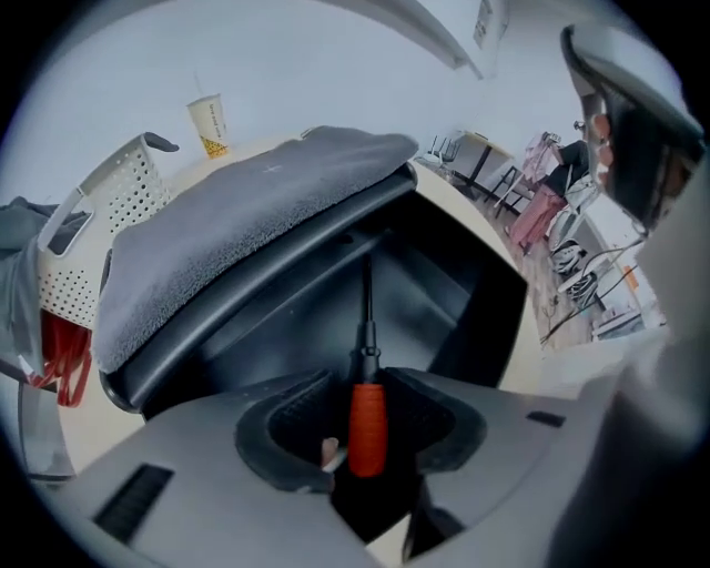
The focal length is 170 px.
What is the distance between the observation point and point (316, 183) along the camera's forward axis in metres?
0.083

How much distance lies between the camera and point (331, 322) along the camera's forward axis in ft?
0.400

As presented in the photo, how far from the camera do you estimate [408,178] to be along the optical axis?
4.63 inches

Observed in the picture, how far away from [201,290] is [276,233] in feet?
0.139

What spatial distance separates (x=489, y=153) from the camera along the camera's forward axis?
4.278 ft

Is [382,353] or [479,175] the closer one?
[382,353]

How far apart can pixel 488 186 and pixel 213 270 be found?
8.361 ft

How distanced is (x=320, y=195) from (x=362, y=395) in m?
0.118

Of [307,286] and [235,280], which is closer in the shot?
[235,280]

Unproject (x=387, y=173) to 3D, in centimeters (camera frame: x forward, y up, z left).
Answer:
(10.5, 7.9, -2.2)

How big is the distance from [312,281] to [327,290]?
0.049 ft

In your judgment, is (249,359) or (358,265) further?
(358,265)

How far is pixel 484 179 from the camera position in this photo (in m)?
1.540

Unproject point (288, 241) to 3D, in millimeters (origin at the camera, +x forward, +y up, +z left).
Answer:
(77, 21, 33)

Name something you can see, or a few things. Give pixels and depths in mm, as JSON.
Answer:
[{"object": "screwdriver", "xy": [366, 414], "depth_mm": 84}]

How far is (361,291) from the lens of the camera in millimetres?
137

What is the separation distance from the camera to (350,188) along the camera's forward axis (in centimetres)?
9.2

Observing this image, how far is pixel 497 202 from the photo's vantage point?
5.329 ft
